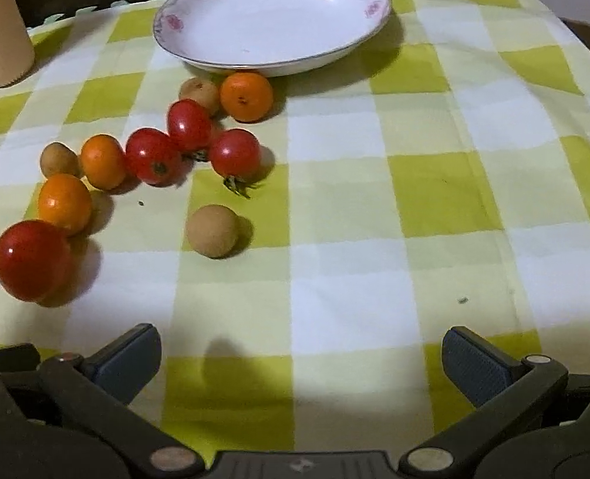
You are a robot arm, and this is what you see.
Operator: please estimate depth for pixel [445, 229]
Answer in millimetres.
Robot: Depth: 219 millimetres.
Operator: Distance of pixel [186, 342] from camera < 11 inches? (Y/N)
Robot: Y
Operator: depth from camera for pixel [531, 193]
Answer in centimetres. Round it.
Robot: That's 22 centimetres.
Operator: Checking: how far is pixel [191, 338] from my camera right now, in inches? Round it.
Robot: Close to 8 inches.
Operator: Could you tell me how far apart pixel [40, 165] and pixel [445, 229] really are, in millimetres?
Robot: Estimated: 248 millimetres.
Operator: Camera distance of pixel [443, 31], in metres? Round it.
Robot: Pixel [443, 31] sits about 0.32 metres away.
